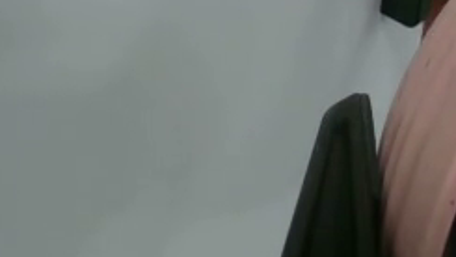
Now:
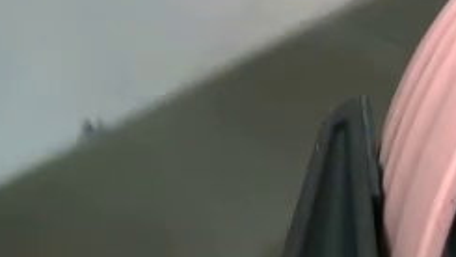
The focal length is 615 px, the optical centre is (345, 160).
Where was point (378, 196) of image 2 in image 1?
on the gripper
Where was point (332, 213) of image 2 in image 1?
on the gripper
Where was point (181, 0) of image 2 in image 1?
out of view
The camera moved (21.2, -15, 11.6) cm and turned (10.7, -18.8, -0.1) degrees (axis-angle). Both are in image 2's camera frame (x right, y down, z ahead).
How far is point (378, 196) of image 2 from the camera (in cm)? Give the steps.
In image 1: it moves with the camera, so can't triangulate
Estimated depth ≈ 9.3 cm
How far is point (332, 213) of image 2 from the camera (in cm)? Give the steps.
In image 1: it moves with the camera, so can't triangulate
Estimated depth ≈ 9.1 cm
